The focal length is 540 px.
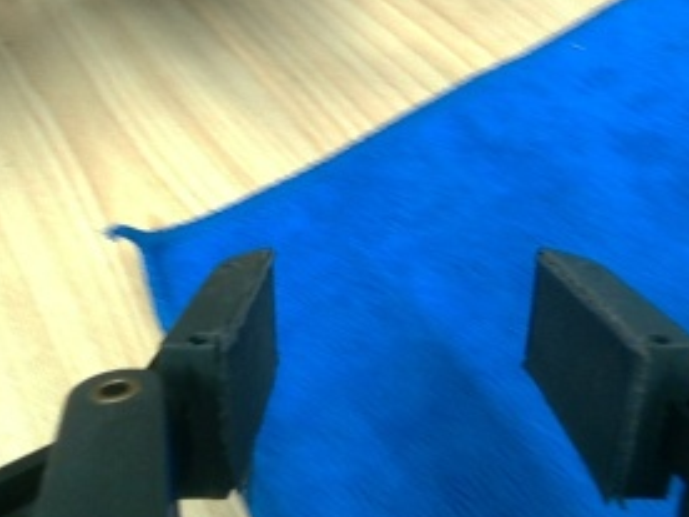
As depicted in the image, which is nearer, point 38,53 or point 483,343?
point 483,343

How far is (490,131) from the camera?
0.176 m

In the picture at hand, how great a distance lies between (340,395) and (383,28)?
0.467 ft

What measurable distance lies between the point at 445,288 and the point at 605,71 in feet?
0.344

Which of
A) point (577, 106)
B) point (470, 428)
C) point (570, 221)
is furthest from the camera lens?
point (577, 106)

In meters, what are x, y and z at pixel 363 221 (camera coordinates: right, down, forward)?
(0.006, -0.011, 0.162)

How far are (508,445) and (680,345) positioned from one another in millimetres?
69

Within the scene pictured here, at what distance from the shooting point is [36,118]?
7.64 inches

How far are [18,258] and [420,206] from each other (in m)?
0.122

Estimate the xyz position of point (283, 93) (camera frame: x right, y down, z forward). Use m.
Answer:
(-0.021, -0.058, 0.193)

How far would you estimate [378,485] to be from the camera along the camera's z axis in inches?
4.93

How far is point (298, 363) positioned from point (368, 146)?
0.075 meters

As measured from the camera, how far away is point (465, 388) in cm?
13.5

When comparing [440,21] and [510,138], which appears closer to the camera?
[510,138]

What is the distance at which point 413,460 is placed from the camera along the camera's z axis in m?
0.128

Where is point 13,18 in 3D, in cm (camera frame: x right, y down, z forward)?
(-13.5, -9.8, 22.4)

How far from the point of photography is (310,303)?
14.9 cm

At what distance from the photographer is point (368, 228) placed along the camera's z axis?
0.160 meters

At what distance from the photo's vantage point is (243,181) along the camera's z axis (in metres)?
0.174

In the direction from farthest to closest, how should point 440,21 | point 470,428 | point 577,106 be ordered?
point 440,21, point 577,106, point 470,428

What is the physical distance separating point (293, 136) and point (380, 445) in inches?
4.10

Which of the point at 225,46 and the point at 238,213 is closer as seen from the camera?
the point at 238,213

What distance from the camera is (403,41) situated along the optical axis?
20.3cm
